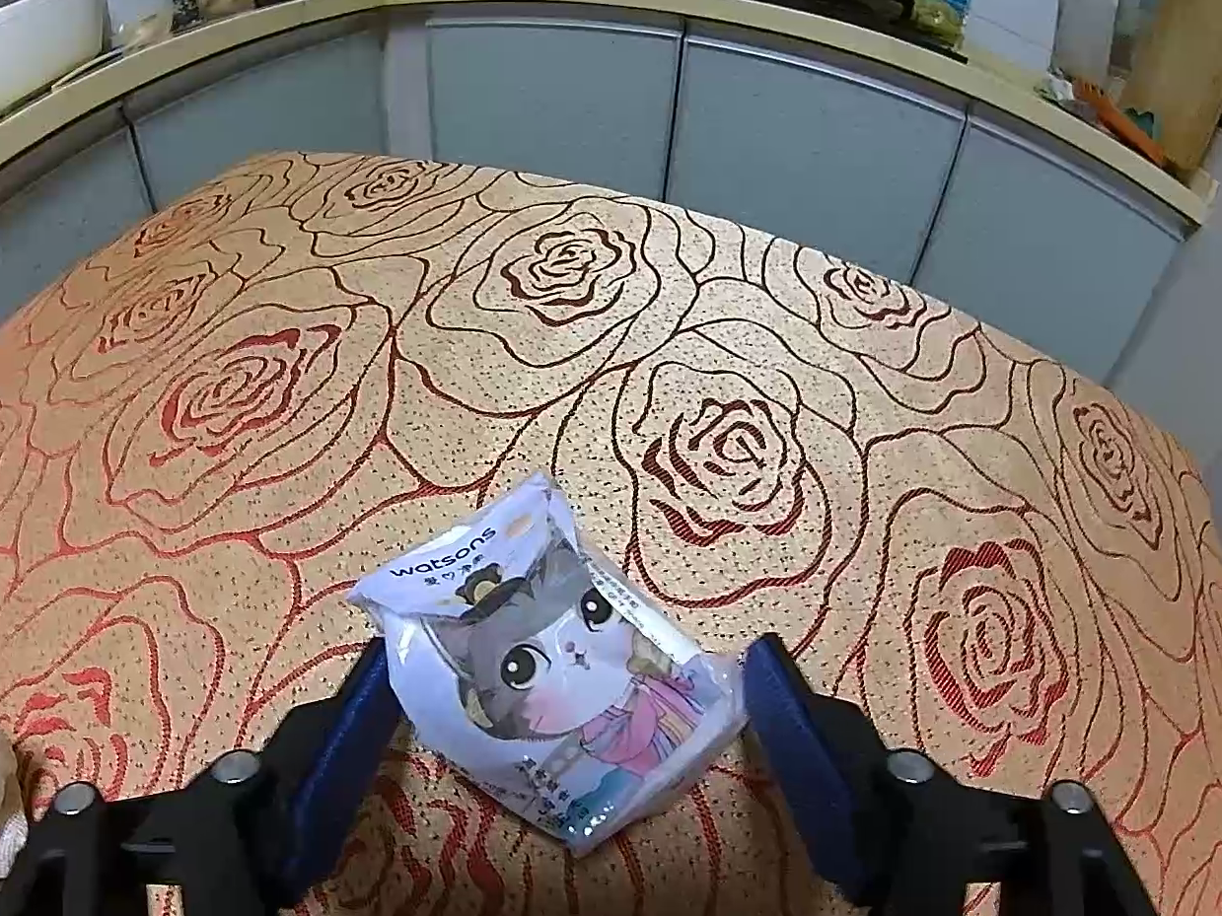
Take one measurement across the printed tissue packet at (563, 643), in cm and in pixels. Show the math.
True size: about 4.4 cm
Edge pixels: (449, 759), (626, 580)
Apparent size = sqrt((626 - 449)^2 + (759 - 580)^2) = 252 px
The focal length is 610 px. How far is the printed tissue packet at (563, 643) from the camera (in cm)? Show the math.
Distance from the camera = focal length * true size / apparent size = 610 * 4.4 / 252 = 10.7 cm
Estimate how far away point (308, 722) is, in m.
0.08
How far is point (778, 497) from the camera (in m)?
0.17
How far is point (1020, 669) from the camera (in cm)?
13.2
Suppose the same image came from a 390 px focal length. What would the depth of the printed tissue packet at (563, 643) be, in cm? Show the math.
Distance from the camera = focal length * true size / apparent size = 390 * 4.4 / 252 = 6.8 cm
